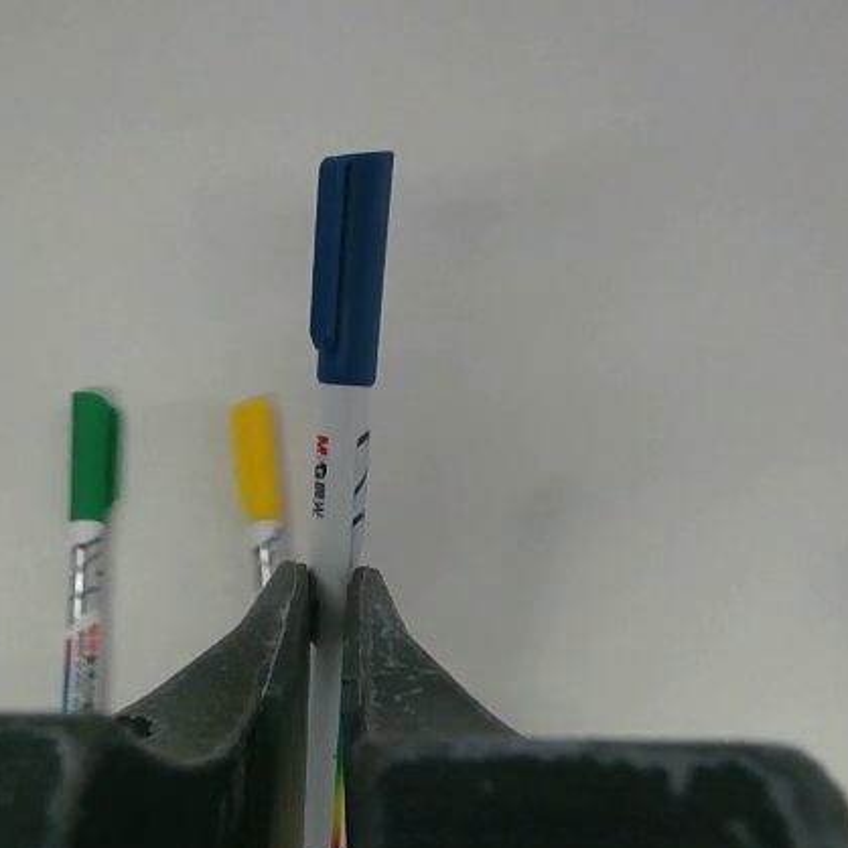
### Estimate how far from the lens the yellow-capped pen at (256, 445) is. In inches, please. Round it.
10 inches

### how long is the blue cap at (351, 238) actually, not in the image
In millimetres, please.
39 millimetres

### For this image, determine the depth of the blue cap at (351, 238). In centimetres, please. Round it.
13 centimetres

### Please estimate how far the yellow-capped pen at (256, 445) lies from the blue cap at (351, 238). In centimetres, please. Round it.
12 centimetres

